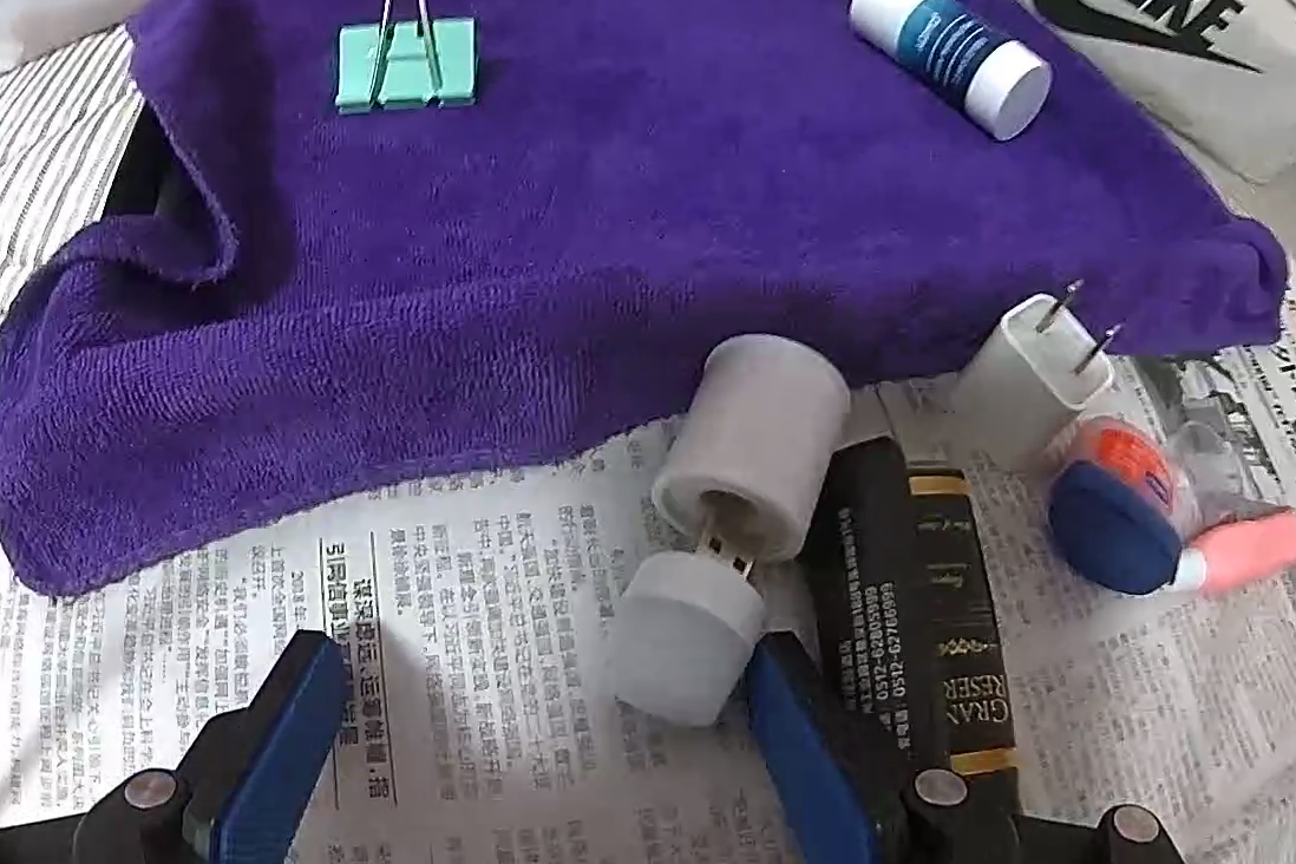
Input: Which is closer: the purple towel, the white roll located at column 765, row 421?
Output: the white roll
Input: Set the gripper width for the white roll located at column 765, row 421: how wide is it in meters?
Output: 0.026 metres
